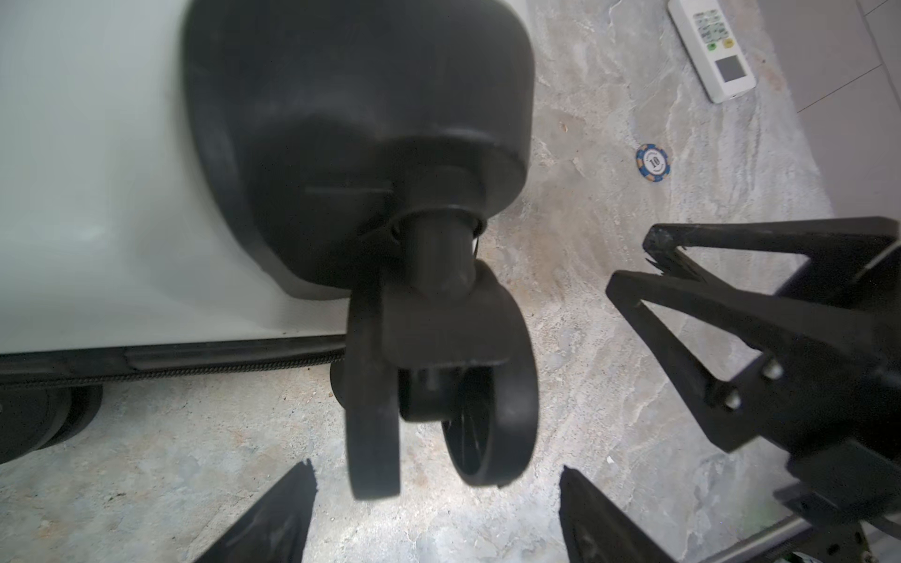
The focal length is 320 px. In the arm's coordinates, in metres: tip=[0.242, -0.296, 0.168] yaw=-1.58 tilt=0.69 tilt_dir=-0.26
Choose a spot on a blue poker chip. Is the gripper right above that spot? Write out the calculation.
Blue poker chip: at (652, 159)
Spot straight below the gripper: (390, 408)
Error right in the image ~ 0.281 m
Error up in the image ~ 0.239 m
Image right, in the arm's axes = (cos(yaw), sin(yaw)) = (cos(-1.58), sin(-1.58)) = (-0.009, -1.000)
Image up, in the arm's axes = (-sin(yaw), cos(yaw)) = (1.000, -0.009)
Move = error right * image right + error up * image up = 0.281 * (-0.009, -1.000) + 0.239 * (1.000, -0.009) = (0.236, -0.283) m
Goal = tip + move = (0.242, -0.296) + (0.236, -0.283) = (0.478, -0.579) m
Length of the move = sqrt(0.236**2 + (-0.283)**2) = 0.368 m
Lined up (within 0.02 m)? 0.368 >= 0.02, so no
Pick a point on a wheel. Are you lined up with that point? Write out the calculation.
Wheel: at (86, 395)
Spot straight below the gripper: (390, 408)
Error right in the image ~ -0.198 m
Error up in the image ~ 0.016 m
Image right, in the arm's axes = (cos(yaw), sin(yaw)) = (cos(-1.58), sin(-1.58)) = (-0.009, -1.000)
Image up, in the arm's axes = (-sin(yaw), cos(yaw)) = (1.000, -0.009)
Move = error right * image right + error up * image up = -0.198 * (-0.009, -1.000) + 0.016 * (1.000, -0.009) = (0.018, 0.198) m
Goal = tip + move = (0.242, -0.296) + (0.018, 0.198) = (0.260, -0.098) m
Length of the move = sqrt(0.018**2 + 0.198**2) = 0.199 m
Lined up (within 0.02 m)? 0.199 >= 0.02, so no
